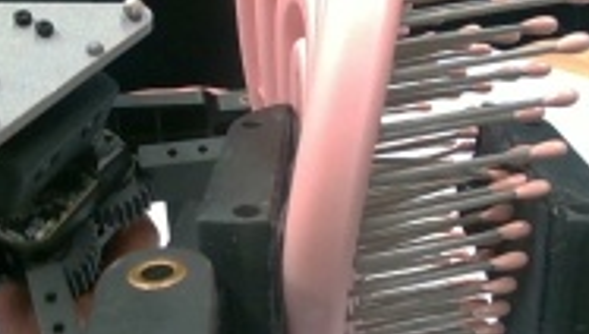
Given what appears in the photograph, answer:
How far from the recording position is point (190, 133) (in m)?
0.250

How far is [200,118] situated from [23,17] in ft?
0.259

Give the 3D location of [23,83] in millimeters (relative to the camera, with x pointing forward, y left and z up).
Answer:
(176, 68, 21)

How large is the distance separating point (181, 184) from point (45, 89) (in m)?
0.072

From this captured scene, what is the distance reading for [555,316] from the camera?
3.09 inches

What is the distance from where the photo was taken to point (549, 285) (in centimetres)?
7.8

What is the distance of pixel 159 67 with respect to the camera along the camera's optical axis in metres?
1.211

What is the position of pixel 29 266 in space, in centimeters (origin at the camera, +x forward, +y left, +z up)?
(20.5, 7.6, -2.8)

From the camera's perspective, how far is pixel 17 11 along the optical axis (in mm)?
184

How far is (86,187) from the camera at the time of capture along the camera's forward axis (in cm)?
21.6

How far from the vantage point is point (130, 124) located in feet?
0.801

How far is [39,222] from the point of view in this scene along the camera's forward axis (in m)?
0.206

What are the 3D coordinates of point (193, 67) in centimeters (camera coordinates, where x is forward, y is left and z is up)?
(123.7, 17.9, 18.0)

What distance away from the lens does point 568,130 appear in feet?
1.508
